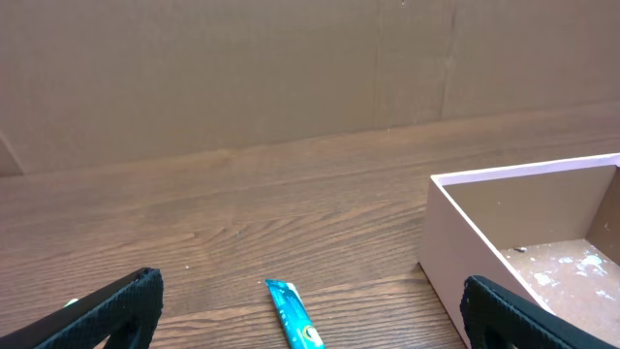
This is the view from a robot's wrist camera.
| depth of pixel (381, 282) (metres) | 0.305 |
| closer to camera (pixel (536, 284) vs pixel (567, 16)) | pixel (536, 284) |
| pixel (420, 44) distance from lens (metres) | 0.568 |
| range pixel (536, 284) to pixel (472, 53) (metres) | 0.459 |
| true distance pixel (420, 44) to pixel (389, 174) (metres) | 0.263 |
